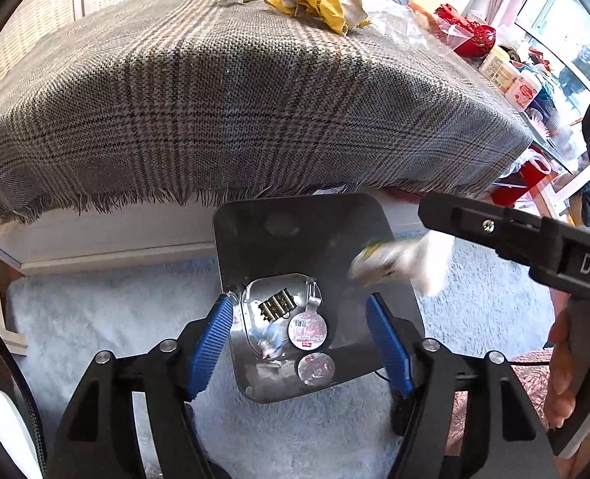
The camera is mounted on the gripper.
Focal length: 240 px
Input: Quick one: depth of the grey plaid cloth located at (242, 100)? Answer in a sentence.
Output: The camera is 14.5 centimeters from the grey plaid cloth located at (242, 100).
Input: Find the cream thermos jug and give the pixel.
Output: No cream thermos jug in view, so I can't say.
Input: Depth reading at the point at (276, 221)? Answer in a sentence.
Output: I'd estimate 24.1 centimeters.
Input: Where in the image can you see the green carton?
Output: The camera can't see the green carton from here.
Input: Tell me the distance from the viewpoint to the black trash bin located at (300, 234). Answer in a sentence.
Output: That's 24.0 centimeters.
